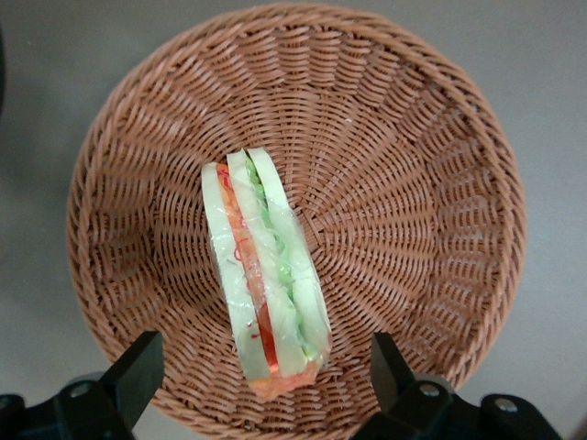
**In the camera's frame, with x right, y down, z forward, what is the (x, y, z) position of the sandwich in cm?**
[-1.6, 2.6, 18.7]

